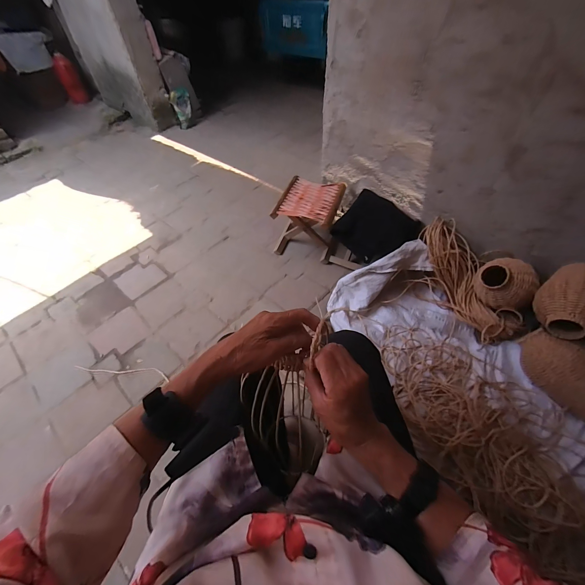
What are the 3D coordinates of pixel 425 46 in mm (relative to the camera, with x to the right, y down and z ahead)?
(407, -754, 844)

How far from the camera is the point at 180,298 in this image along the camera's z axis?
1204mm

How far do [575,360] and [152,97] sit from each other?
118.00 inches

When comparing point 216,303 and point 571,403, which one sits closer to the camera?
point 571,403

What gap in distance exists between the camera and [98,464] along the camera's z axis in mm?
243

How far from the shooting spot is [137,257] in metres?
1.387

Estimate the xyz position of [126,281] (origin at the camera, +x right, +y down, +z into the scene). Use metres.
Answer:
(-0.774, -0.052, 1.282)

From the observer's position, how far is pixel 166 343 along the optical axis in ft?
3.540

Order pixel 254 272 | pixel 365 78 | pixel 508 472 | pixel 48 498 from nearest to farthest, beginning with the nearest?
pixel 48 498
pixel 508 472
pixel 365 78
pixel 254 272

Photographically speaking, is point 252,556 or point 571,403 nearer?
point 252,556

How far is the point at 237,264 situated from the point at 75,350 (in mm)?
721

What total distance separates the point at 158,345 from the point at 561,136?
1.469 m

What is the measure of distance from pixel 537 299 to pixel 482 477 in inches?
23.26

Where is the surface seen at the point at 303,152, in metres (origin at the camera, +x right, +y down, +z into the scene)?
(0.078, -0.993, 1.950)

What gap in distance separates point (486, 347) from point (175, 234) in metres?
1.510

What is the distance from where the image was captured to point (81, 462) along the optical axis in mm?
239

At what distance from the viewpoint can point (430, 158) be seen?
1.043 meters

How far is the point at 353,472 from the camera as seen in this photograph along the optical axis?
380mm

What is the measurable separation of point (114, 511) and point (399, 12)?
128.1 centimetres

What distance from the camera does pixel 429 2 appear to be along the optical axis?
0.772m

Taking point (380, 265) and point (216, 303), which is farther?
point (216, 303)

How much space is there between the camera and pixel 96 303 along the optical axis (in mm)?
1205

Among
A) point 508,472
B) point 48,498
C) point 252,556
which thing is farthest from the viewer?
point 508,472
